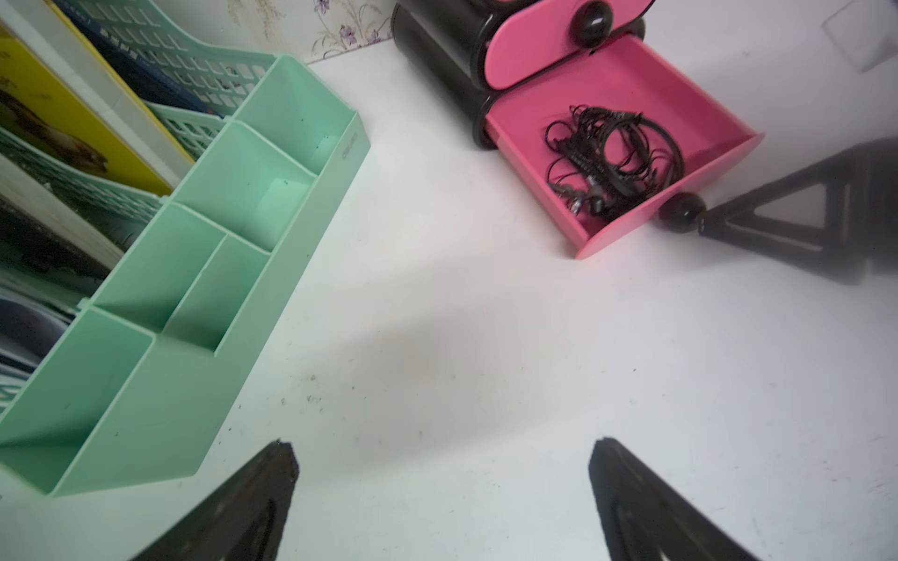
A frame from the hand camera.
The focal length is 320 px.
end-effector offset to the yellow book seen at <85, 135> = 30.4 cm to the left, 6.8 cm up, 22.7 cm forward
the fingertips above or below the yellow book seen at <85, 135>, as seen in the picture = below
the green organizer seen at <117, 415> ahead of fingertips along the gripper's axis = 6.1 cm
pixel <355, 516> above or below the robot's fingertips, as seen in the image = below
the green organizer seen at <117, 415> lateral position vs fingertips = 18.1 cm to the left
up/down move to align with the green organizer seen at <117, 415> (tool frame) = 5.6 cm down
